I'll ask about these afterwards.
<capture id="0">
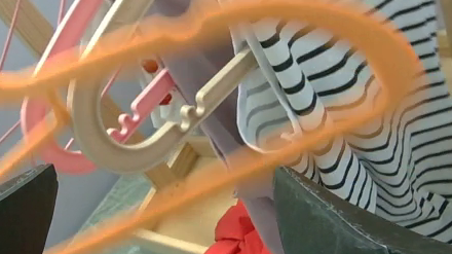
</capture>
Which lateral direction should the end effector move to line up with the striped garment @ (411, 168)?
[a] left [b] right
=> b
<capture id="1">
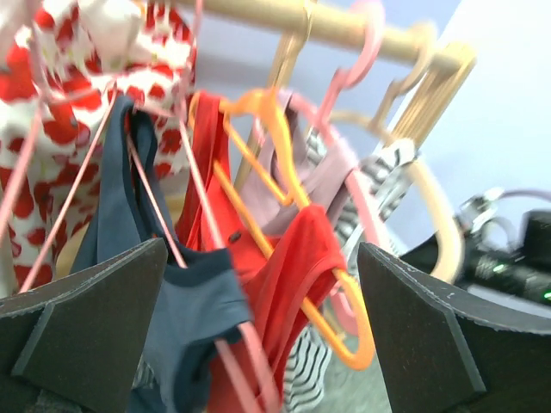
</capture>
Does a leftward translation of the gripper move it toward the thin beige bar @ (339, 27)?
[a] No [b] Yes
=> a
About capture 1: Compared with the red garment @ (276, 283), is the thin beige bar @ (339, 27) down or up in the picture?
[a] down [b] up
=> b
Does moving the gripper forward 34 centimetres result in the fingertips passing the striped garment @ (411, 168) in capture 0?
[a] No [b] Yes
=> b
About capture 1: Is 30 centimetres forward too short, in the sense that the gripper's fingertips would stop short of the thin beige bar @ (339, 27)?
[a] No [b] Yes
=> a
